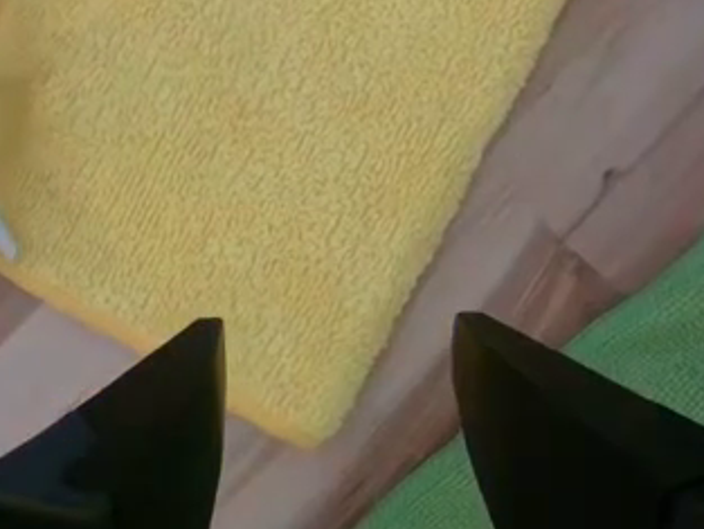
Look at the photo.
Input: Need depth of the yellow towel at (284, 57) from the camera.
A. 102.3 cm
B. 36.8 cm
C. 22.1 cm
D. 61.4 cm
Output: C
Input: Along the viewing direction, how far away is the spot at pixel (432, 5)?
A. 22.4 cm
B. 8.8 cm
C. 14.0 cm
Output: A
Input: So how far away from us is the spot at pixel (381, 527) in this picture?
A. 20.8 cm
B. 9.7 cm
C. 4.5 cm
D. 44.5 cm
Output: A
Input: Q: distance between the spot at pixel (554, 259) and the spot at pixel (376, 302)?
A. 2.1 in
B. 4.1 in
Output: A
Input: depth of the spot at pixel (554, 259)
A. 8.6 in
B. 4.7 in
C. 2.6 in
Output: A
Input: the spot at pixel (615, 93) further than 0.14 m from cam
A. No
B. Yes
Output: B
